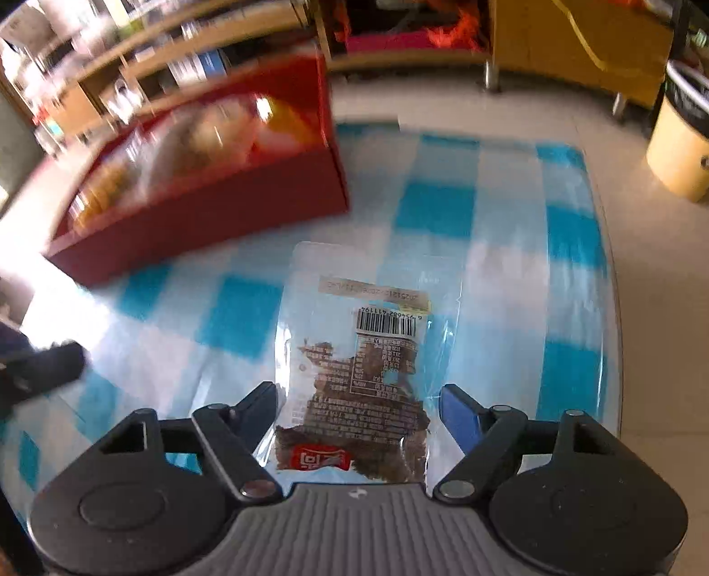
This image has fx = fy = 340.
Checking pixel 415,247 against pixel 243,100, the farther from the camera turns out to be pixel 243,100.
Taking pixel 149,313 as the reference, pixel 632,225 is farther away by 0.261 metres.
From the lens, pixel 583,200 is about 0.221 metres away.
